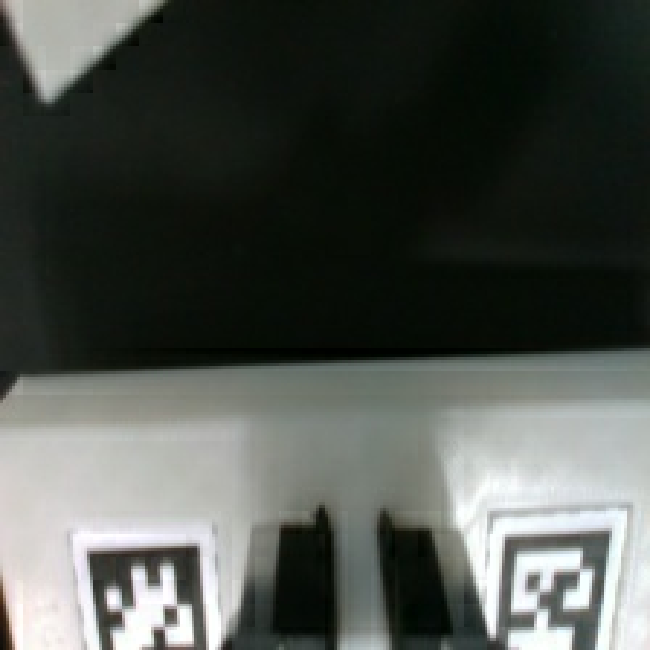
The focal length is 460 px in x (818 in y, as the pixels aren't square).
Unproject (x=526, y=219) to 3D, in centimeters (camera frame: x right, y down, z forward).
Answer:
(3.8, -1.1, 8.8)

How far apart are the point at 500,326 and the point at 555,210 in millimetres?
16

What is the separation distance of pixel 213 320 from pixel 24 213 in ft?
0.121

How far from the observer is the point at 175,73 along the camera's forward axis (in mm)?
82

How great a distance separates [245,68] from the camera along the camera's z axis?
81 mm

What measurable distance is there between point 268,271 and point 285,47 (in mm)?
25

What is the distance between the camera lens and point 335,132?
0.084m

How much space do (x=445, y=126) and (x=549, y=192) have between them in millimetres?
22

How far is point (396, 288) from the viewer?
9.3 cm

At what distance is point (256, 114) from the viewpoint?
8.3 centimetres

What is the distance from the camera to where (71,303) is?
0.308ft

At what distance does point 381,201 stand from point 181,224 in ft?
0.128

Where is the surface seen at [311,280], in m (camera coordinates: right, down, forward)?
(-0.004, -0.005, 0.092)

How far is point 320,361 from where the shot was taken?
0.321ft

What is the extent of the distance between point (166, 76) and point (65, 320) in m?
0.038

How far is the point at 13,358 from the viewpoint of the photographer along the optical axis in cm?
9.7

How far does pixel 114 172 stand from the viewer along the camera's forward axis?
87 mm

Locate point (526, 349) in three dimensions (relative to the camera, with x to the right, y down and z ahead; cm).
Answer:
(4.1, 0.4, 9.6)
